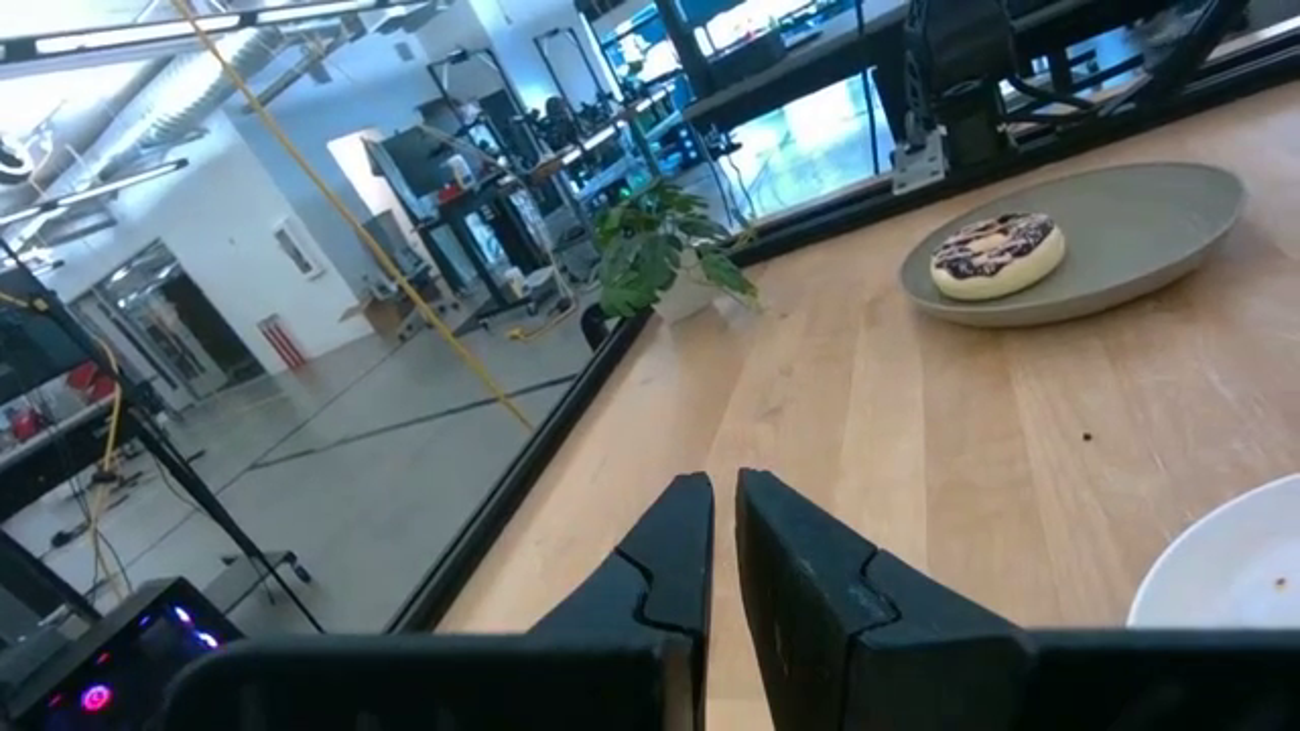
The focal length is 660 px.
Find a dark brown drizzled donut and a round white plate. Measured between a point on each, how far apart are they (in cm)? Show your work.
Dark brown drizzled donut: at (967, 256), depth ≈ 44.4 cm
Round white plate: at (1221, 581), depth ≈ 21.4 cm
Gap across the image ≈ 15.0 cm
Depth gap = 44.4 - 21.4 = 23.0 cm
Distance = √(gap across the image² + depth gap²) = √(15.0² + 23.0²) = 27.5 cm
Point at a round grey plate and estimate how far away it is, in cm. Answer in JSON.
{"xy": [1144, 216], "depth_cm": 42.6}
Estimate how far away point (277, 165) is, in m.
4.515
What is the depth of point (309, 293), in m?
4.703
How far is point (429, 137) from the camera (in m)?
3.934
